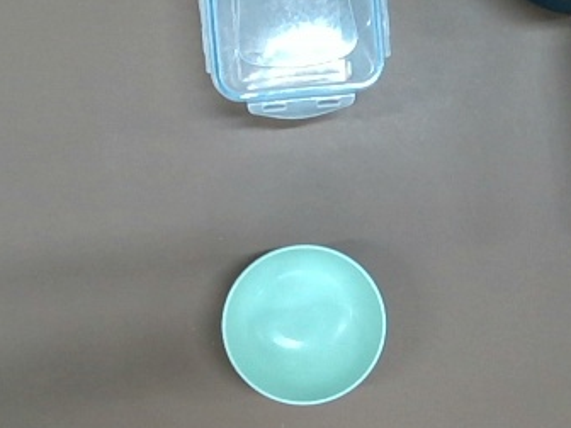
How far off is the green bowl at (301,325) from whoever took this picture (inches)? The depth is 22.7 in.
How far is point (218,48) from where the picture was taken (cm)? Estimated at 50.8 cm.
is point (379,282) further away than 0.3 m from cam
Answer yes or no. yes
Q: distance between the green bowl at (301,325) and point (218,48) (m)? It comes to 0.244 m.
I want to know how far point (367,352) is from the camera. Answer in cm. Approximately 56.0 cm.
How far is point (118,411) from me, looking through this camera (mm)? 581 mm, roughly.
